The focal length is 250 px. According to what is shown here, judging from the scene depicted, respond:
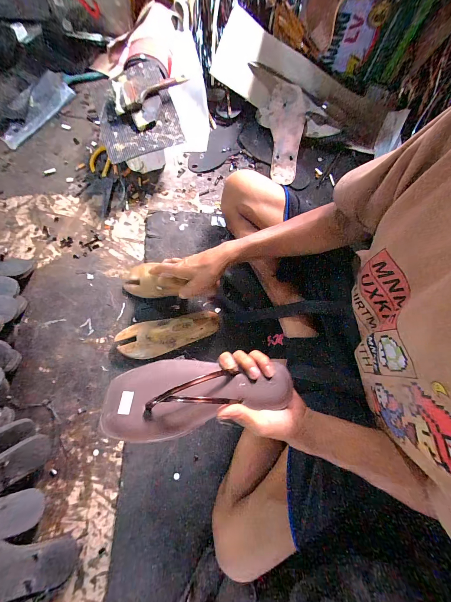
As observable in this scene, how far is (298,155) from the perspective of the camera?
65.1cm

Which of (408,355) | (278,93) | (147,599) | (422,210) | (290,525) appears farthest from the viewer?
(278,93)

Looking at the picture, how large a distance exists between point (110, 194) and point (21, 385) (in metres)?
0.50

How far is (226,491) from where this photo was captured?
0.44 meters

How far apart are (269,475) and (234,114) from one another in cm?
86.0

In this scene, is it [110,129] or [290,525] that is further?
[110,129]

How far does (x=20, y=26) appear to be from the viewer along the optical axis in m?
0.79

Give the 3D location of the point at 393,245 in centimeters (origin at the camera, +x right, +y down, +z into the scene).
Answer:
(20.2, -6.8, 29.5)

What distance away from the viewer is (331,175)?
65.1 centimetres

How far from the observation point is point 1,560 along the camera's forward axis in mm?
413

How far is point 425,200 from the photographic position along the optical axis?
9.71 inches

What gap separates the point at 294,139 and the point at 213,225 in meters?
0.32

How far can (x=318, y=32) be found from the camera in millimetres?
567

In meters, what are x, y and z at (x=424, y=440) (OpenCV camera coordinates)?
(0.209, 0.146, 0.265)

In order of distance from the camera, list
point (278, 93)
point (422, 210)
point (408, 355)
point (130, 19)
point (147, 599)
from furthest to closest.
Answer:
point (130, 19) → point (278, 93) → point (147, 599) → point (408, 355) → point (422, 210)

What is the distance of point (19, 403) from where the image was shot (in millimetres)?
552

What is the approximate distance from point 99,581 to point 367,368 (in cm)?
64.9

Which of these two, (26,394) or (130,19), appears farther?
(130,19)

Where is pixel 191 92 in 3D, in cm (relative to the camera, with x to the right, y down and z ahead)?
(-9.0, -55.5, 63.7)

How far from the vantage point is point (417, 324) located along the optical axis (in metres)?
0.26

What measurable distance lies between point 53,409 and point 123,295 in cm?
28.6

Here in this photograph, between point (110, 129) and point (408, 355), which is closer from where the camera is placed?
point (408, 355)

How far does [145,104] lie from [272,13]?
437 mm
